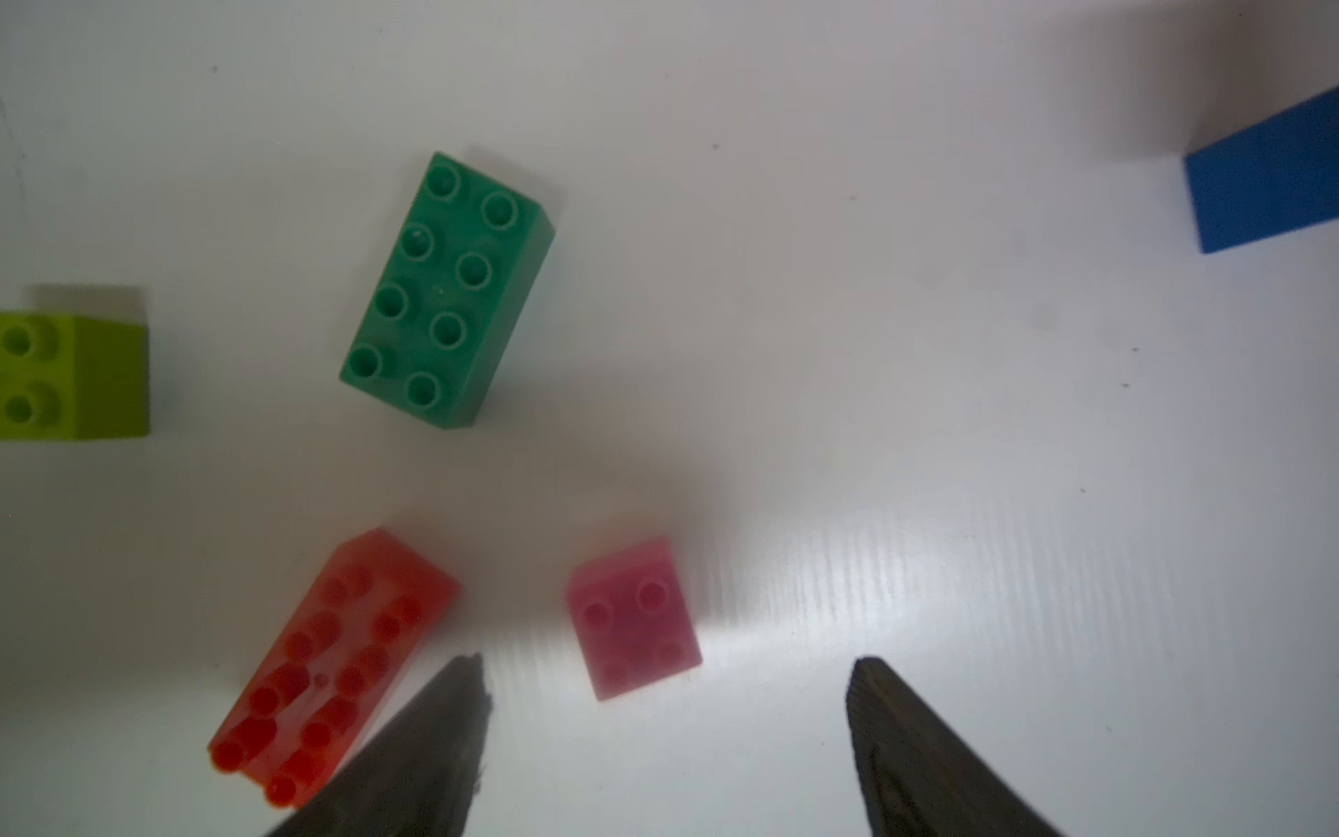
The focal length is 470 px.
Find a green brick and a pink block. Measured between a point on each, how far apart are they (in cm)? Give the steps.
Green brick: at (476, 234), depth ≈ 12.5 cm
Pink block: at (625, 597), depth ≈ 13.1 cm
Gap in the image plane ≈ 10.1 cm
Depth gap = 13.1 - 12.5 = 0.6 cm
Straight-line distance = √(gap in the image plane² + depth gap²) = √(10.1² + 0.6²) = 10.1 cm
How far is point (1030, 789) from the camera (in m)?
0.15
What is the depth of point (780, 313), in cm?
14.4
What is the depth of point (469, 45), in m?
0.14
